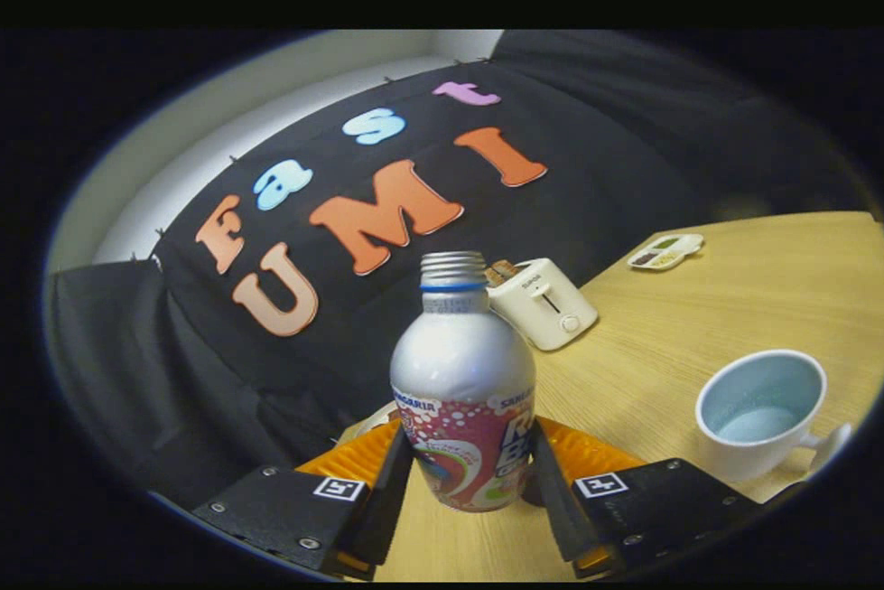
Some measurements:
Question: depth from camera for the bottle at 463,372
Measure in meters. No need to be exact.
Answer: 0.10 m

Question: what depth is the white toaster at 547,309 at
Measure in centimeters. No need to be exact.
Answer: 44 cm

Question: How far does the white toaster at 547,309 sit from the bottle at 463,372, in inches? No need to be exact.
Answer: 14 in

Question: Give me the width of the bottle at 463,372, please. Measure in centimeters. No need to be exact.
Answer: 6 cm

